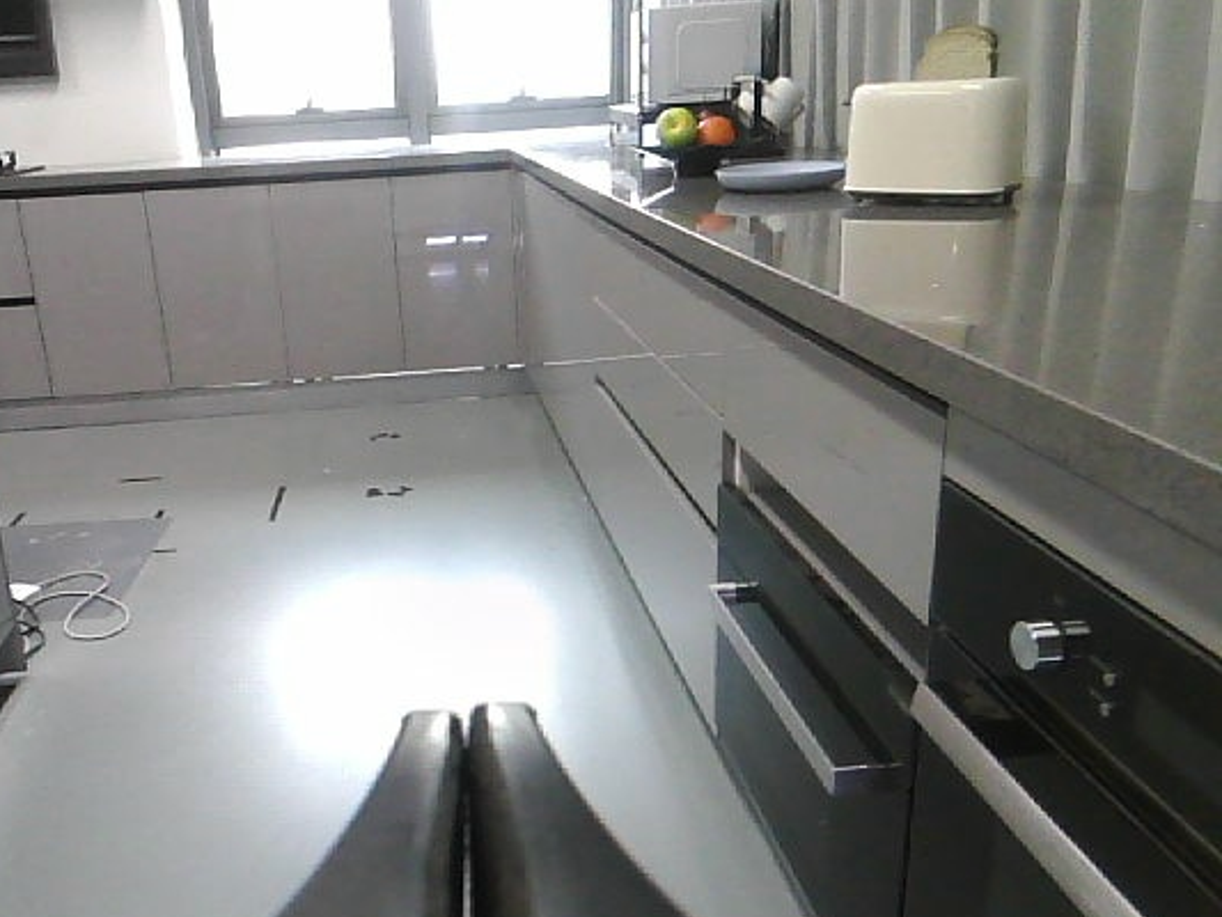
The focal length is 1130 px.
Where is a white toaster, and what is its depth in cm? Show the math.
Position in the image: (929, 140)
Edge pixels: (935, 81), (935, 198)
Size in the image = 198 - 81 = 117 px
True size ≈ 14.9 cm
Distance from the camera = focal length * true size / size in the image = 1130 * 14.9 / 117 = 143.9 cm
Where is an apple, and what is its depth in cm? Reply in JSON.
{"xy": [679, 122], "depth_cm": 222.3}
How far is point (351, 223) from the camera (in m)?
3.746
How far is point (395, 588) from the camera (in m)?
2.468
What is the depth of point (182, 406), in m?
3.892
